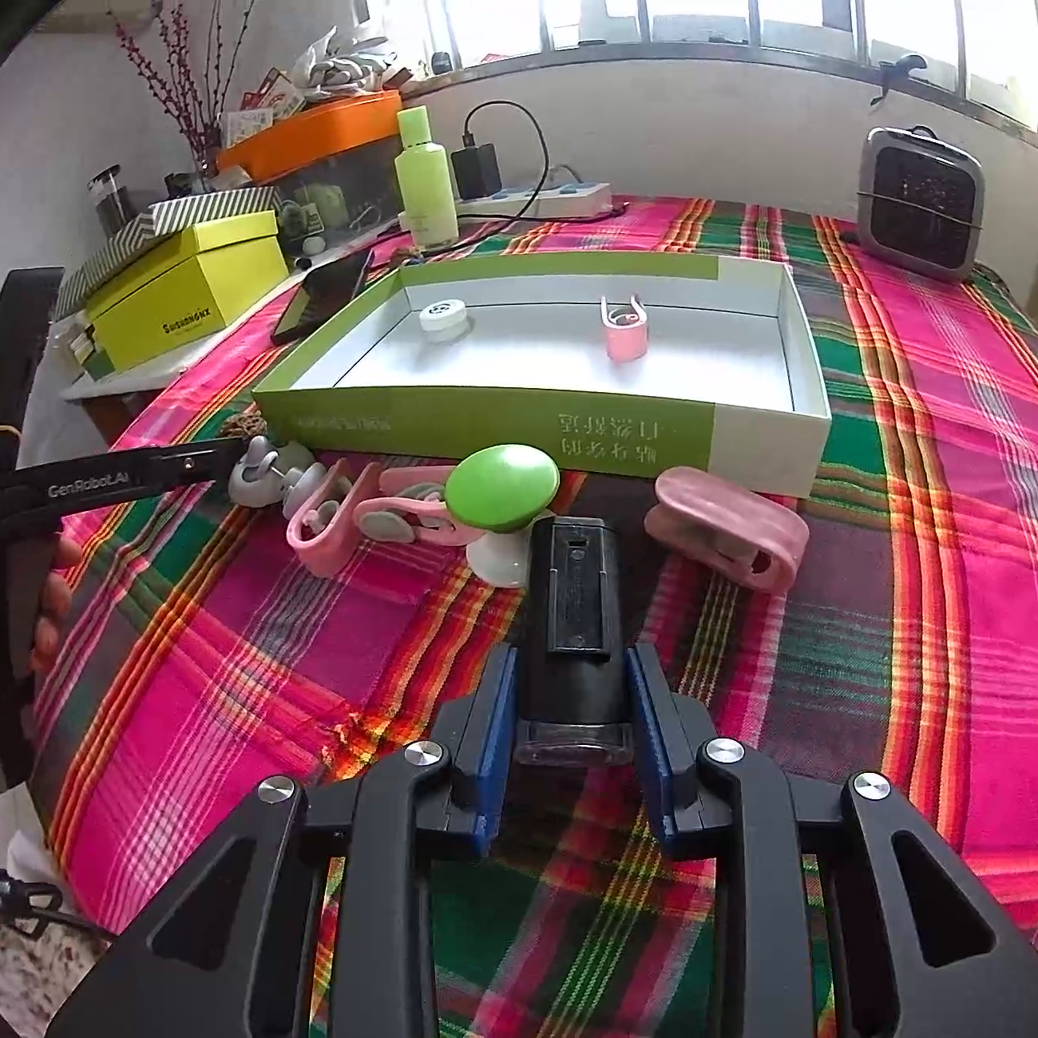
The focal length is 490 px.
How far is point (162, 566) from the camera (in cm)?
18.0
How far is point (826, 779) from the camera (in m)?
0.100
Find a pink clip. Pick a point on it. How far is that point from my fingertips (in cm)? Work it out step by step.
Where the fingertips would meet: at (570, 671), depth: about 12.9 cm
Pink clip: at (705, 517), depth: about 12.9 cm
Forward = object depth - fingertip depth = 12.9 - 12.9 = 0.0 cm
Right of the fingertips: about 3.7 cm
Down from the fingertips: about -4.2 cm
Total distance = sqrt(forward^2 + right^2 + down^2) = sqrt(0.0^2 + 3.7^2 + (-4.2)^2) = 5.6 cm
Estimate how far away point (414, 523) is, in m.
0.158
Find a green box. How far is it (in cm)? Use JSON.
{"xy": [186, 290], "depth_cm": 36.1}
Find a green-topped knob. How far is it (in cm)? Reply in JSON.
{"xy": [501, 488], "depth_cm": 13.7}
